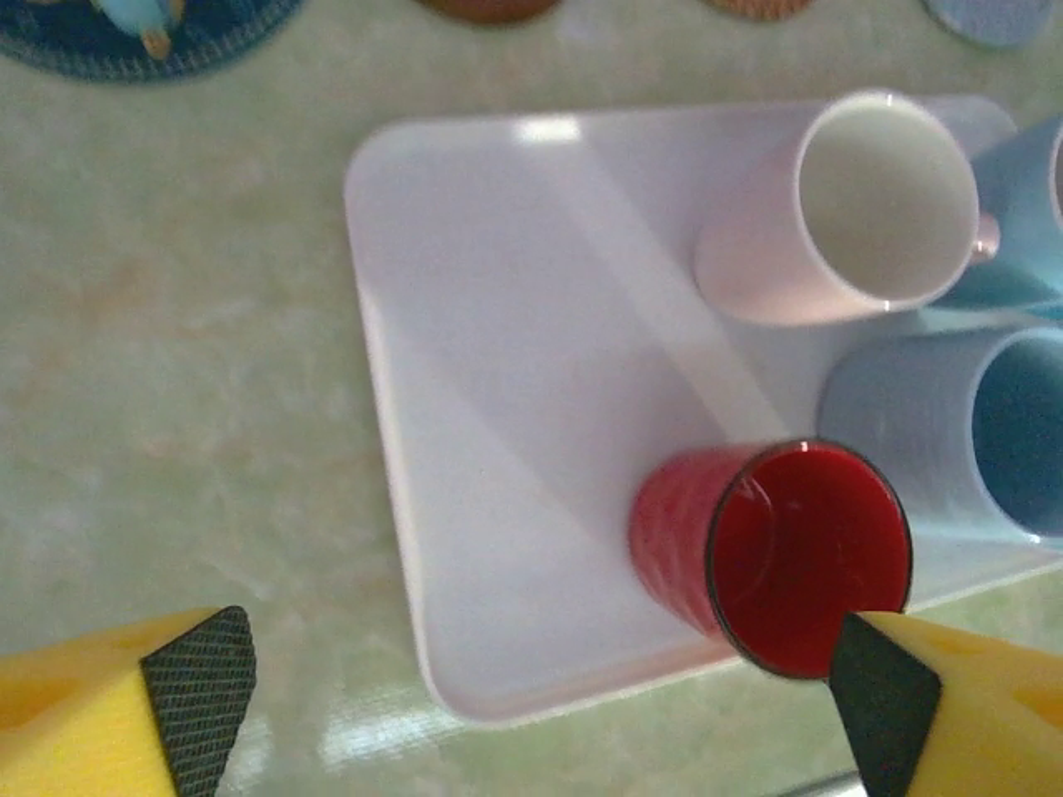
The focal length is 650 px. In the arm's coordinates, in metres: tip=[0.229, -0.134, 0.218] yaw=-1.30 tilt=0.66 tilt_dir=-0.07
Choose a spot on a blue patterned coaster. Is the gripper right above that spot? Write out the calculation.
Blue patterned coaster: pixel (90, 40)
Going straight down, the gripper lands at: (428, 510)
Offset right in the picture ≈ -0.147 m
Offset up in the picture ≈ 0.195 m
Picture right, in the arm's axes = (cos(yaw), sin(yaw)) = (cos(-1.30), sin(-1.30)) = (0.267, -0.964)
Picture up, in the arm's axes = (-sin(yaw), cos(yaw)) = (0.964, 0.267)
Move = offset right × picture right + offset up × picture up = -0.147 × (0.267, -0.964) + 0.195 × (0.964, 0.267) = (0.149, 0.194) m
Target = tip + move = (0.229, -0.134) + (0.149, 0.194) = (0.378, 0.060) m
Distance to move = √(0.149² + 0.194²) = 0.245 m
Lined up (within 0.02 m)? 0.245 ≥ 0.02, so no
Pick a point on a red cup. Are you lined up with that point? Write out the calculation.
Red cup: pixel (761, 543)
Going straight down, the gripper lands at: (428, 510)
Offset right in the picture ≈ 0.159 m
Offset up in the picture ≈ -0.016 m
Picture right, in the arm's axes = (cos(yaw), sin(yaw)) = (cos(-1.30), sin(-1.30)) = (0.267, -0.964)
Picture up, in the arm's axes = (-sin(yaw), cos(yaw)) = (0.964, 0.267)
Move = offset right × picture right + offset up × picture up = 0.159 × (0.267, -0.964) + (-0.016) × (0.964, 0.267) = (0.027, -0.158) m
Target = tip + move = (0.229, -0.134) + (0.027, -0.158) = (0.256, -0.292) m
Distance to move = √(0.027² + (-0.158)²) = 0.160 m
Lined up (within 0.02 m)? 0.160 ≥ 0.02, so no
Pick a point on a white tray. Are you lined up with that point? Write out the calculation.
White tray: pixel (552, 356)
Going straight down, the gripper lands at: (428, 510)
Offset right in the picture ≈ 0.055 m
Offset up in the picture ≈ 0.072 m
Picture right, in the arm's axes = (cos(yaw), sin(yaw)) = (cos(-1.30), sin(-1.30)) = (0.267, -0.964)
Picture up, in the arm's axes = (-sin(yaw), cos(yaw)) = (0.964, 0.267)
Move = offset right × picture right + offset up × picture up = 0.055 × (0.267, -0.964) + 0.072 × (0.964, 0.267) = (0.084, -0.034) m
Target = tip + move = (0.229, -0.134) + (0.084, -0.034) = (0.313, -0.168) m
Distance to move = √(0.084² + (-0.034)²) = 0.091 m
Lined up (within 0.02 m)? 0.091 ≥ 0.02, so no
